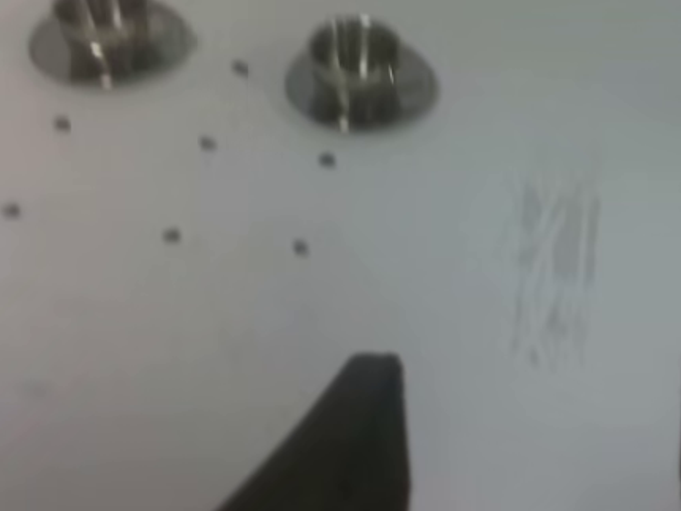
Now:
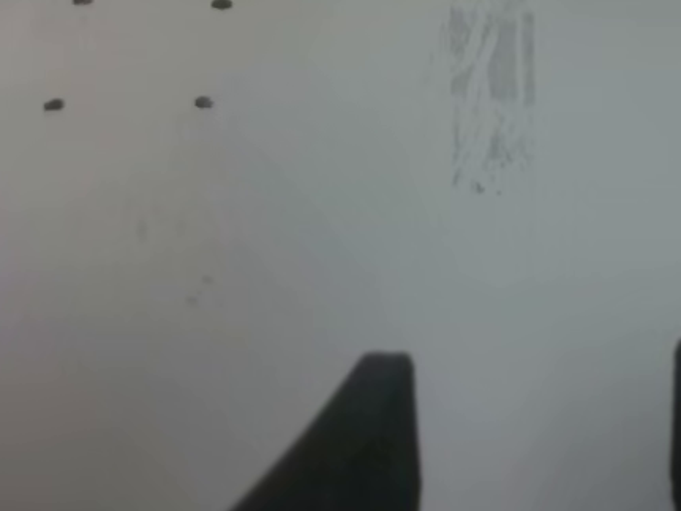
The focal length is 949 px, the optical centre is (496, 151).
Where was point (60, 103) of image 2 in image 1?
[178, 233]
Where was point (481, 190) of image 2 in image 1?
[535, 360]
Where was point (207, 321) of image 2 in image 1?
hidden
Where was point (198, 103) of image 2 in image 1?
[295, 246]
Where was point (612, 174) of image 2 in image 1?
[656, 361]
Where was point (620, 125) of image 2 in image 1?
[668, 316]
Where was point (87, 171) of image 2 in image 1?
[193, 298]
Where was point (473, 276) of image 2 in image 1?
[520, 441]
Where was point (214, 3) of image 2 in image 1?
[320, 158]
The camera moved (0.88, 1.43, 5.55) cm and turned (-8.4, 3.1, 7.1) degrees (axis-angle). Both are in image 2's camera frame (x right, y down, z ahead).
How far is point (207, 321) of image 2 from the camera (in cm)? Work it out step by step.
Match in image 1: hidden, so can't triangulate
Depth ≈ 38.6 cm
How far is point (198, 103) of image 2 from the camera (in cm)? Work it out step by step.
Match in image 1: (295, 246)
Lens distortion: small
With the camera's turn undone = (295, 246) rotated by (8.4, -3.1, -7.1) degrees = (247, 135)
Disparity in x = 247 − 198 = 49 px
Pixels from centre = 247 − 496 = -249 px
Depth = (focal length × move right − pixels from centre × move ahead) ÷ disparity = (949 × 0.88 − (-249) × 5.55) ÷ 49 = (835.12 − (-1381.95)) ÷ 49 = 2217.07 ÷ 49 = 45.2 cm
